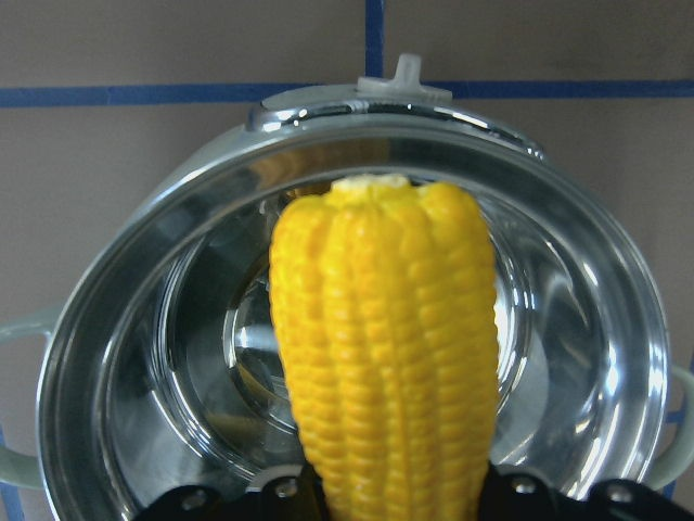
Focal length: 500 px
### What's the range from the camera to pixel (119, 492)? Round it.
20 cm from the camera.

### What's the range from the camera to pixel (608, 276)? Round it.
19 cm from the camera.

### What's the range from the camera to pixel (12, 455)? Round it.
19 cm from the camera.

